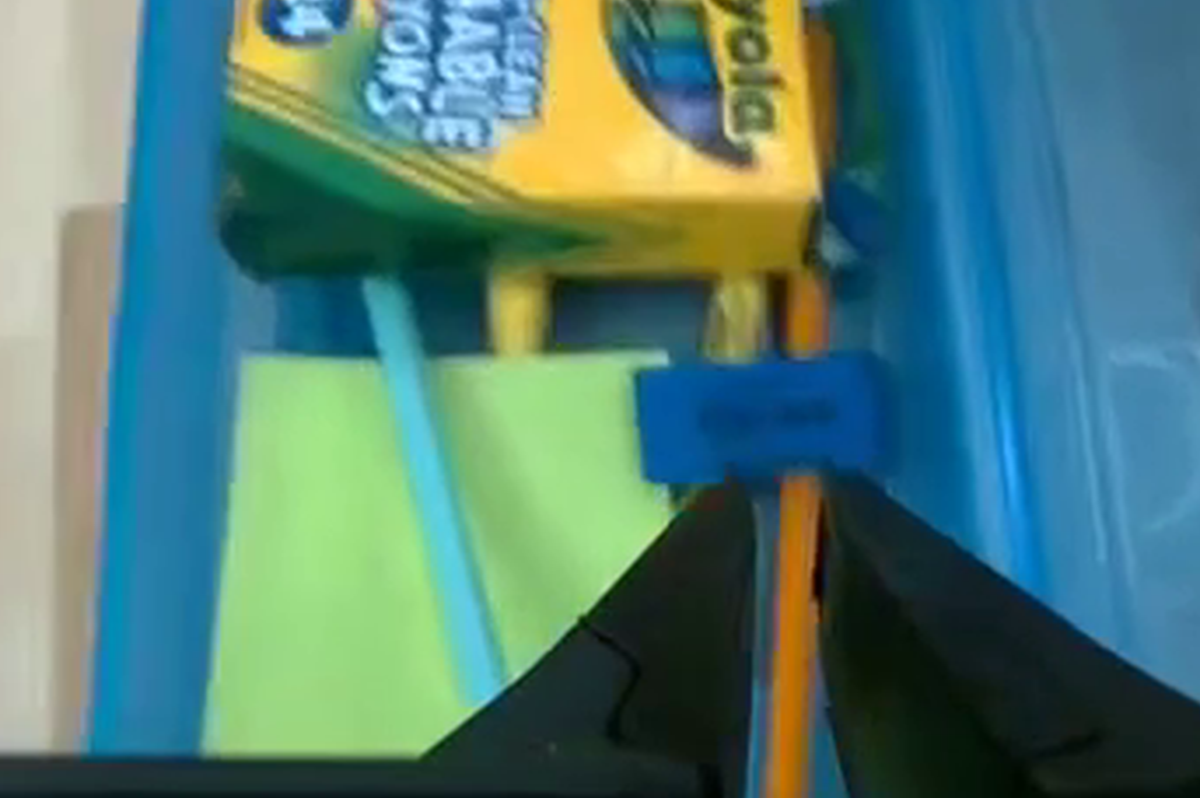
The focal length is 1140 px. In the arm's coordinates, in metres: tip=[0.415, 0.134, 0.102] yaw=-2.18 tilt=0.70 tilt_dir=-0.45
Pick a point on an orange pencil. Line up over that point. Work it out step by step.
Orange pencil: at (781, 754)
Spot straight below the gripper: (811, 615)
Offset right in the picture ≈ -0.006 m
Offset up in the picture ≈ -0.023 m
Picture right, in the arm's axes = (cos(yaw), sin(yaw)) = (cos(-2.18), sin(-2.18)) = (-0.572, -0.820)
Picture up, in the arm's axes = (-sin(yaw), cos(yaw)) = (0.820, -0.572)
Move = offset right * picture right + offset up * picture up = -0.006 * (-0.572, -0.820) + (-0.023) * (0.820, -0.572) = (-0.015, 0.018) m
Target = tip + move = (0.415, 0.134) + (-0.015, 0.018) = (0.400, 0.152) m
Distance to move = sqrt((-0.015)^2 + 0.018^2) = 0.023 m
Already lined up (within 0.02 m)? 0.023 >= 0.02, so no
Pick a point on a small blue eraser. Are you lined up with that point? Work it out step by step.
Small blue eraser: at (764, 414)
Spot straight below the gripper: (811, 615)
Offset right in the picture ≈ -0.007 m
Offset up in the picture ≈ 0.031 m
Picture right, in the arm's axes = (cos(yaw), sin(yaw)) = (cos(-2.18), sin(-2.18)) = (-0.572, -0.820)
Picture up, in the arm's axes = (-sin(yaw), cos(yaw)) = (0.820, -0.572)
Move = offset right * picture right + offset up * picture up = -0.007 * (-0.572, -0.820) + 0.031 * (0.820, -0.572) = (0.029, -0.012) m
Target = tip + move = (0.415, 0.134) + (0.029, -0.012) = (0.444, 0.122) m
Distance to move = sqrt(0.029^2 + (-0.012)^2) = 0.031 m
Lined up (within 0.02 m)? 0.031 >= 0.02, so no
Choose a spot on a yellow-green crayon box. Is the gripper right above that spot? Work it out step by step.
Yellow-green crayon box: at (512, 50)
Spot straight below the gripper: (811, 615)
Offset right in the picture ≈ -0.045 m
Offset up in the picture ≈ 0.086 m
Picture right, in the arm's axes = (cos(yaw), sin(yaw)) = (cos(-2.18), sin(-2.18)) = (-0.572, -0.820)
Picture up, in the arm's axes = (-sin(yaw), cos(yaw)) = (0.820, -0.572)
Move = offset right * picture right + offset up * picture up = -0.045 * (-0.572, -0.820) + 0.086 * (0.820, -0.572) = (0.096, -0.012) m
Target = tip + move = (0.415, 0.134) + (0.096, -0.012) = (0.511, 0.122) m
Distance to move = sqrt(0.096^2 + (-0.012)^2) = 0.097 m
Lined up (within 0.02 m)? 0.097 >= 0.02, so no
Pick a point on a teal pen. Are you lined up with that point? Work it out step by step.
Teal pen: at (428, 523)
Spot straight below the gripper: (811, 615)
Offset right in the picture ≈ -0.063 m
Offset up in the picture ≈ 0.013 m
Picture right, in the arm's axes = (cos(yaw), sin(yaw)) = (cos(-2.18), sin(-2.18)) = (-0.572, -0.820)
Picture up, in the arm's axes = (-sin(yaw), cos(yaw)) = (0.820, -0.572)
Move = offset right * picture right + offset up * picture up = -0.063 * (-0.572, -0.820) + 0.013 * (0.820, -0.572) = (0.047, 0.044) m
Target = tip + move = (0.415, 0.134) + (0.047, 0.044) = (0.462, 0.178) m
Distance to move = sqrt(0.047^2 + 0.044^2) = 0.064 m
Lined up (within 0.02 m)? 0.064 >= 0.02, so no
